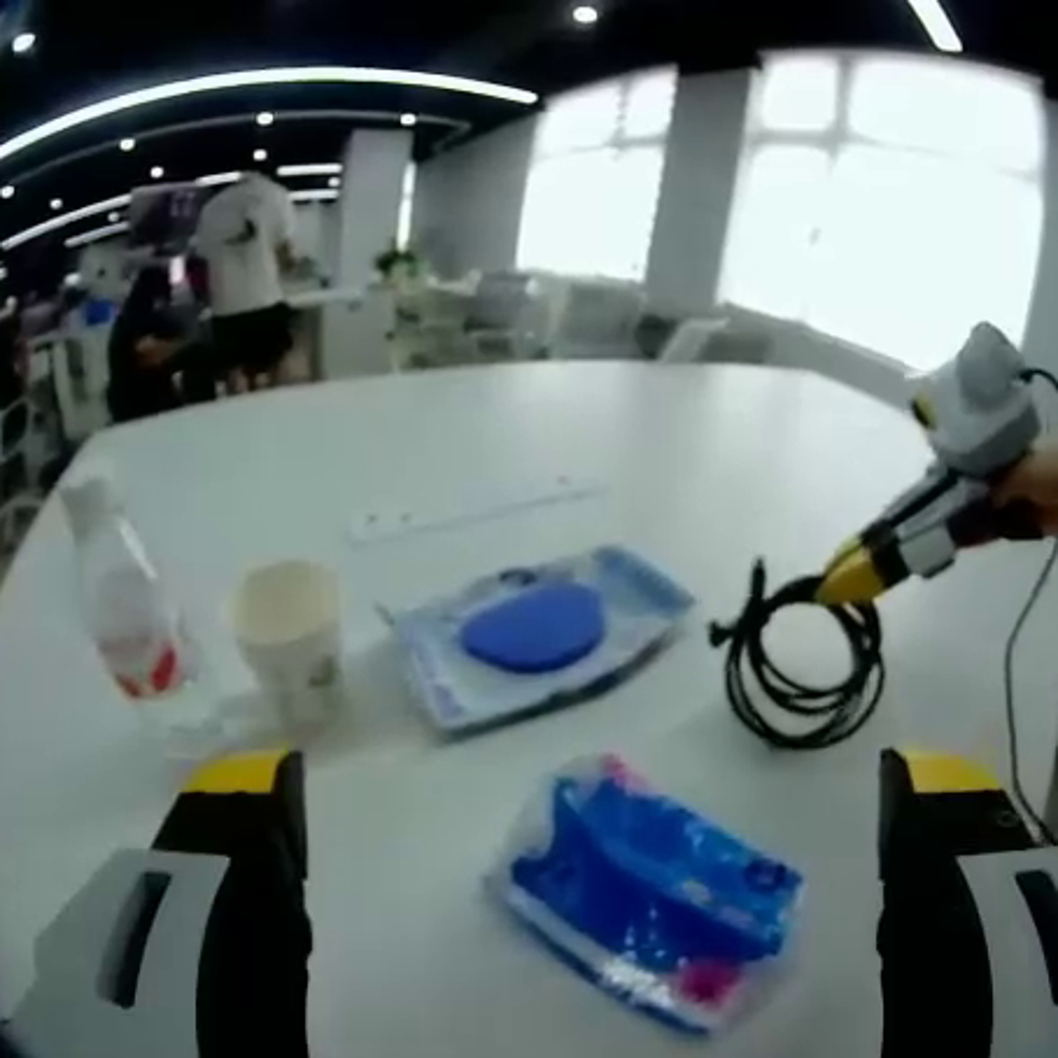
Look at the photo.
[request] Is the blue lid wider than what fits between fingers that open to 60mm?
[reply] yes
[request] Is the thin pale strip positioned nearer to the camera than the blue lid, or farther away from it? Answer with closer or farther.
[reply] farther
[request] Image question: is the blue packet up or down from the paper cup?
[reply] down
